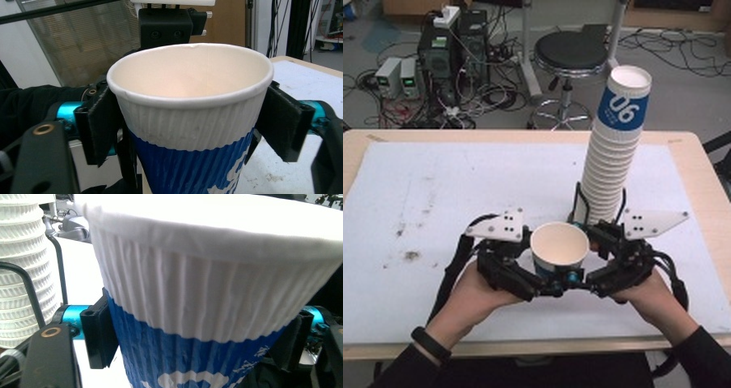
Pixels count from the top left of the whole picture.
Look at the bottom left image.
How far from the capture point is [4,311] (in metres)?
0.18

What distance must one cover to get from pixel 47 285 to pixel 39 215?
0.243ft

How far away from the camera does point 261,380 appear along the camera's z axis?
0.34 metres

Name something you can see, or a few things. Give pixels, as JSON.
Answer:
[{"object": "cup", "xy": [202, 316]}]

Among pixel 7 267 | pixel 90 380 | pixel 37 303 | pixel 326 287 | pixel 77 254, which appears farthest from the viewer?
pixel 77 254

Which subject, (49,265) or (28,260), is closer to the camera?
(28,260)

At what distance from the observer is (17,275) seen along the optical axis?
16.6 cm

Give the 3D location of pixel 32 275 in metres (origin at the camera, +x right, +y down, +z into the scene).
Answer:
(-0.139, -0.016, 0.177)

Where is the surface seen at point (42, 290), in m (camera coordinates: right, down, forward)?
(-0.141, 0.000, 0.194)

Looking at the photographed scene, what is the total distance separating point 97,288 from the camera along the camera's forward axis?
35.5 cm

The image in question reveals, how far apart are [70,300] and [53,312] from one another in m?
0.09

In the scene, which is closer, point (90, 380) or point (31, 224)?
point (31, 224)

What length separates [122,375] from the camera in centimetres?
22.4

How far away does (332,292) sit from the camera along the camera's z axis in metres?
0.31

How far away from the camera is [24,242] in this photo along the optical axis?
160 millimetres

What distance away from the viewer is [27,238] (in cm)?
16.0

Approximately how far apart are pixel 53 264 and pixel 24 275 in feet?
0.17

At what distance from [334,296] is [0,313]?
47.5 centimetres
